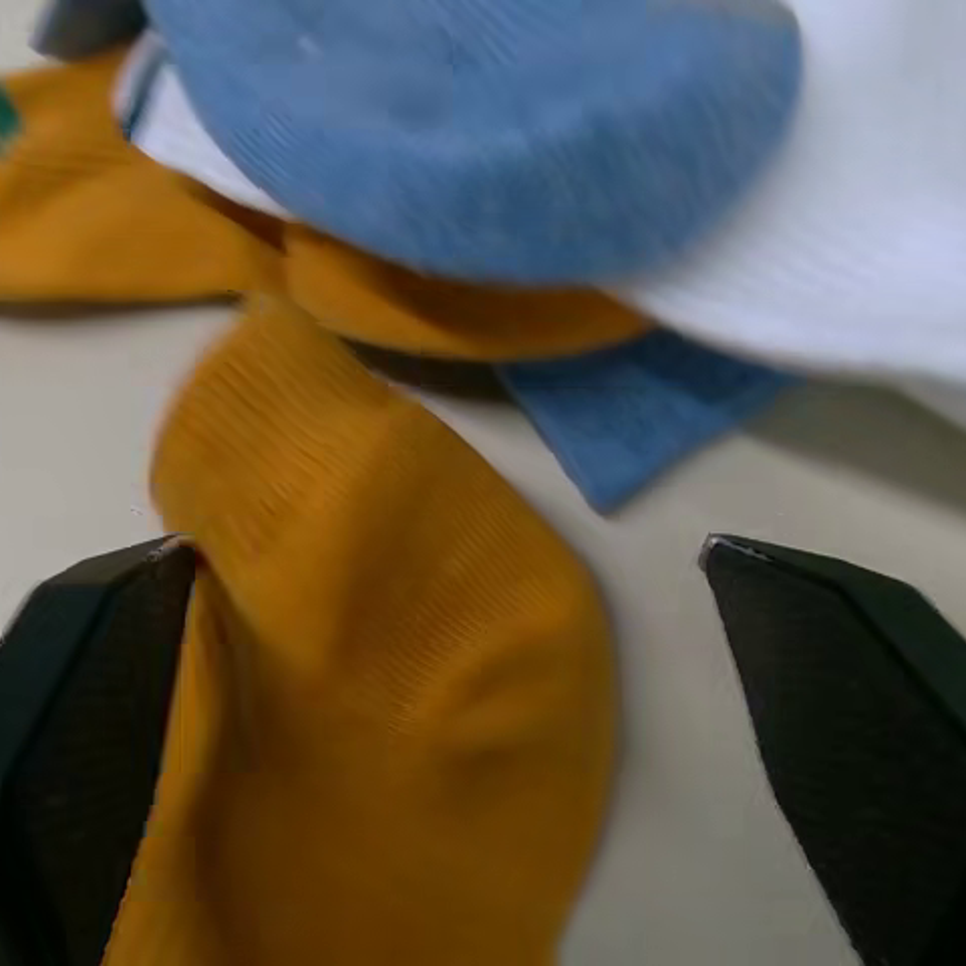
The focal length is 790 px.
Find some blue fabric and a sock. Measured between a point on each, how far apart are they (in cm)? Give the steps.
Blue fabric: at (524, 141), depth ≈ 9.8 cm
Sock: at (381, 795), depth ≈ 9.8 cm
Difference in the image plane ≈ 8.4 cm
Depth difference = 9.8 − 9.8 = 0.0 cm
Total distance = √(difference in the image plane² + depth difference²) = √(8.4² + 0.0²) = 8.4 cm
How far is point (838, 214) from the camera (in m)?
0.11
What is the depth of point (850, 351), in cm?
10.6
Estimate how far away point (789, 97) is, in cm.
10.3
